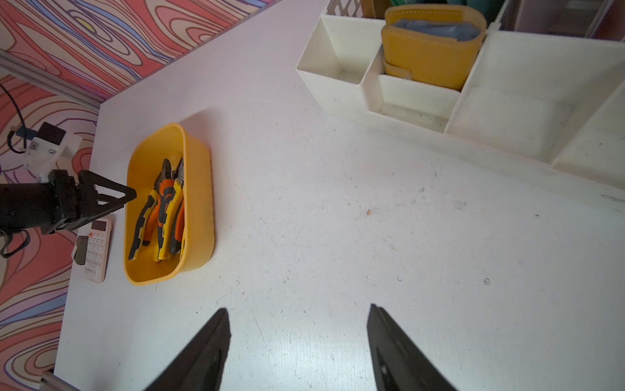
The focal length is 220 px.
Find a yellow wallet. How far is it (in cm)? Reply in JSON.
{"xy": [429, 50], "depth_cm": 17.6}
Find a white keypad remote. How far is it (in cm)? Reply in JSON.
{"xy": [96, 250], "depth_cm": 51.4}
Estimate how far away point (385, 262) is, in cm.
25.5
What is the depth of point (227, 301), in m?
0.341
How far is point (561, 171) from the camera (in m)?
0.176
